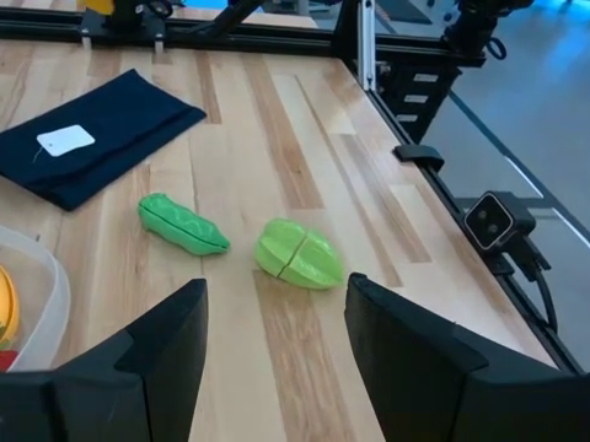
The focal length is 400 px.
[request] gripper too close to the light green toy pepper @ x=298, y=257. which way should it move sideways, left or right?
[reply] left
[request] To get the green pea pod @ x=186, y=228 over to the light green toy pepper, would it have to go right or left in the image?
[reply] right
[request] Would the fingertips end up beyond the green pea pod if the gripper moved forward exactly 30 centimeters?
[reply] yes
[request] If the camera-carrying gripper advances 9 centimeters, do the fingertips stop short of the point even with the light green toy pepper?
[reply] yes
